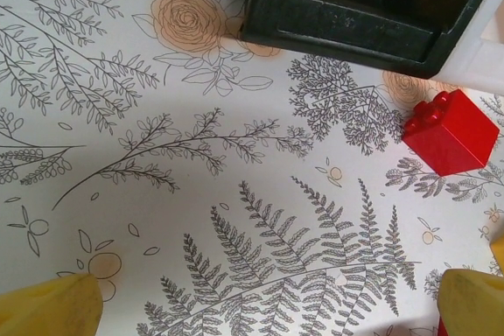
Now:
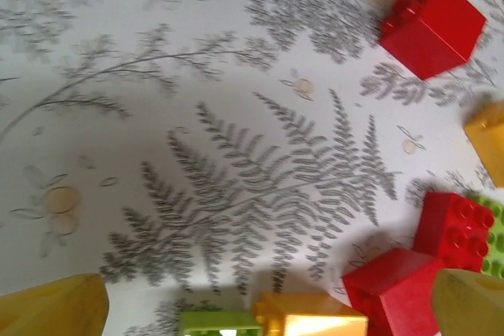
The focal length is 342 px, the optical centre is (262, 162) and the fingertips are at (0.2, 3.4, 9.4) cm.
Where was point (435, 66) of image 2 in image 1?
[452, 164]
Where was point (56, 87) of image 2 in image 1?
[116, 157]
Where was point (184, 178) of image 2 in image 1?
[221, 253]
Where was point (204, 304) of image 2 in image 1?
out of view
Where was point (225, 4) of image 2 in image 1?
[271, 96]
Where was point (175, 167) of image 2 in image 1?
[214, 242]
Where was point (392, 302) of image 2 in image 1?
out of view
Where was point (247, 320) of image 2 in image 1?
out of view
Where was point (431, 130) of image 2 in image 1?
[448, 223]
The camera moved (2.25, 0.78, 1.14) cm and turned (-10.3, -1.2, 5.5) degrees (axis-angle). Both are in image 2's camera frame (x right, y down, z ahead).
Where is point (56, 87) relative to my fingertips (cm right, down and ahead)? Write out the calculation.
Match in image 1: (116, 157)
Lens distortion: small
With the camera's turn undone = (116, 157) rotated by (10.3, 1.2, -5.5) degrees = (119, 109)
Parallax in x = 119 - 56 = 63 px
Pixels from centre = 119 - 262 = -143 px
Depth = (focal length × move right - pixels from centre × move ahead) / parallax = (342 × 2.25 - (-143) × 1.14) / 63 = (769.5 - (-163.02)) / 63 = 932.52 / 63 = 14.8 cm
Right of the camera = (x - centre x) × depth / focal length = (56 - 262) × 14.8 / 342 = -8.9 cm
Down from the camera = (y - centre y) × depth / focal length = (87 - 162) × 14.8 / 342 = -3.2 cm
From the fingertips = (right, down, depth) - fingertips = (-8.9, -3.2, 14.8) - (0.2, 3.4, 9.4) = (-9.1, -6.6, 5.4) cm
Between the fingers? no
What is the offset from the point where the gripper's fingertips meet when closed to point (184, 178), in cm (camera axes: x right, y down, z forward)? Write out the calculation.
Match in image 1: (221, 253)
Lens distortion: small
With the camera's turn undone = (221, 253) rotated by (10.3, 1.2, -5.5) degrees = (235, 193)
Parallax in x = 235 - 184 = 51 px
Pixels from centre = 235 - 262 = -27 px
Depth = (focal length × move right - pixels from centre × move ahead) / parallax = (342 × 2.25 - (-27) × 1.14) / 51 = (769.5 - (-30.78)) / 51 = 800.28 / 51 = 15.7 cm
Right of the camera = (x - centre x) × depth / focal length = (184 - 262) × 15.7 / 342 = -3.6 cm
Down from the camera = (y - centre y) × depth / focal length = (178 - 162) × 15.7 / 342 = 0.7 cm
From the fingertips = (right, down, depth) - fingertips = (-3.6, 0.7, 15.7) - (0.2, 3.4, 9.4) = (-3.8, -2.7, 6.3) cm
Between the fingers? no
